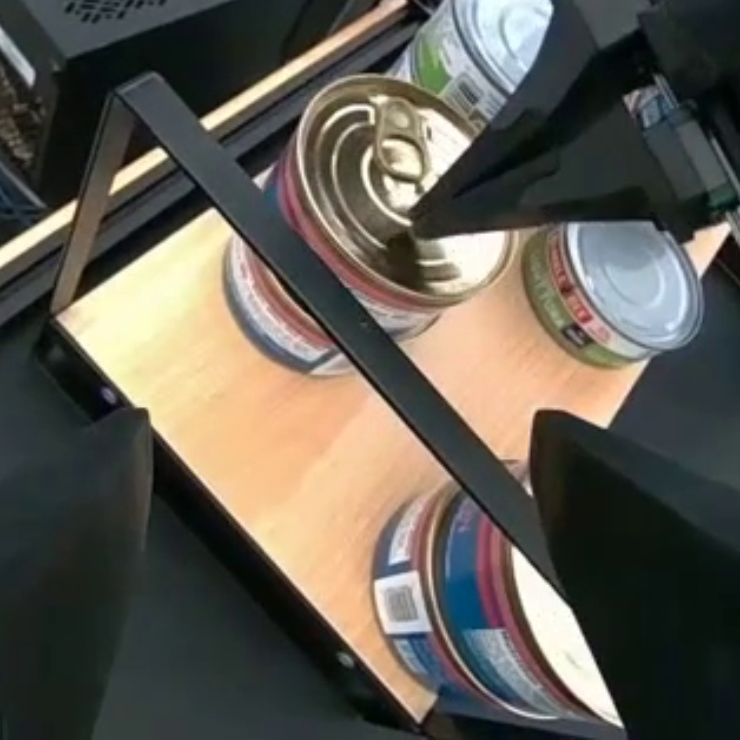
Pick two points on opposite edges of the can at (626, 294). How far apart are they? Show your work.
True size: about 9.0 cm
Endpoints: (526, 294), (701, 294)
Size in the image = 701 - 526 = 175 px
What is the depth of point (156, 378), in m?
0.281
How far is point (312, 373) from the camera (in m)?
0.305
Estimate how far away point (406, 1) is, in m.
0.473
